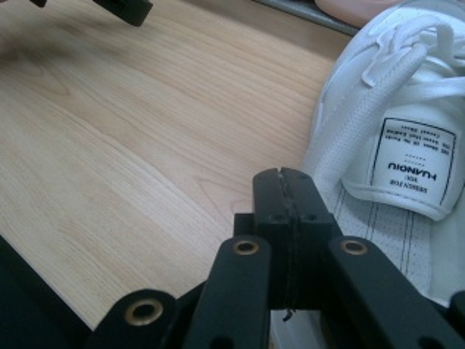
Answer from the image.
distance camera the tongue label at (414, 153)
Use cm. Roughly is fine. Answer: The depth is 16 centimetres.
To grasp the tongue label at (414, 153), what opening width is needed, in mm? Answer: Close to 37 millimetres.
